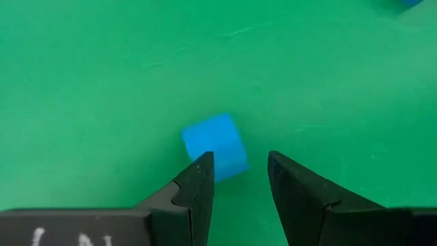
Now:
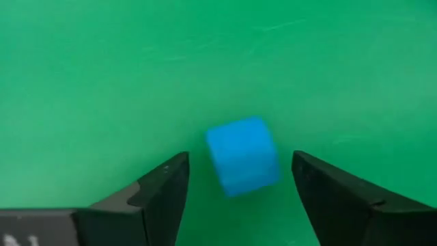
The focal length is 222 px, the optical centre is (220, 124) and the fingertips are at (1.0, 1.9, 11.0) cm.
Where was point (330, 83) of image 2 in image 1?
[289, 79]
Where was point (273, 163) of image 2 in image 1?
[241, 154]
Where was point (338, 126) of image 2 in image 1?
[295, 117]
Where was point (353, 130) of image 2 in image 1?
[309, 120]
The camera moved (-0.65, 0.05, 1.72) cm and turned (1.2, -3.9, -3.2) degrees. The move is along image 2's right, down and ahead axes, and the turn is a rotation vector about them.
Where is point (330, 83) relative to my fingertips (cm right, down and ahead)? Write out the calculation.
Match in image 1: (289, 79)
Lens distortion: small
Corrected for the turn = (289, 79) rotated by (-1.2, 3.9, 3.2) degrees = (308, 87)
Parallax in x = 308 − 330 = -22 px
Pixels from centre = 308 − 220 = 88 px
Depth = (focal length × move right − pixels from centre × move ahead) ÷ parallax = (222 × (-0.65) − 88 × 1.72) ÷ (-22) = (-144.3 − 151.36) ÷ (-22) = -295.66 ÷ (-22) = 13.4 cm
Right of the camera = (x − centre x) × depth ÷ focal length = (330 − 220) × 13.4 ÷ 222 = 6.6 cm
Down from the camera = (y − centre y) × depth ÷ focal length = (83 − 124) × 13.4 ÷ 222 = -2.5 cm
Offset = (right, down, depth) − fingertips = (6.6, -2.5, 13.4) − (1.0, 1.9, 11.0) = (5.6, -4.4, 2.4) cm
Between the fingers? no
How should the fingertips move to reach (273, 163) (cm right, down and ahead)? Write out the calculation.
Match in image 1: (241, 154)
Lens distortion: small
Corrected for the turn = (241, 154) rotated by (-1.2, 3.9, 3.2) degrees = (255, 161)
Parallax in x = 255 − 273 = -18 px
Pixels from centre = 255 − 220 = 35 px
Depth = (focal length × move right − pixels from centre × move ahead) ÷ parallax = (222 × (-0.65) − 35 × 1.72) ÷ (-18) = (-144.3 − 60.2) ÷ (-18) = -204.5 ÷ (-18) = 11.4 cm
Right of the camera = (x − centre x) × depth ÷ focal length = (273 − 220) × 11.4 ÷ 222 = 2.7 cm
Down from the camera = (y − centre y) × depth ÷ focal length = (163 − 124) × 11.4 ÷ 222 = 2.0 cm
Offset = (right, down, depth) − fingertips = (2.7, 2.0, 11.4) − (1.0, 1.9, 11.0) = (1.7, 0.1, 0.4) cm
Between the fingers? yes
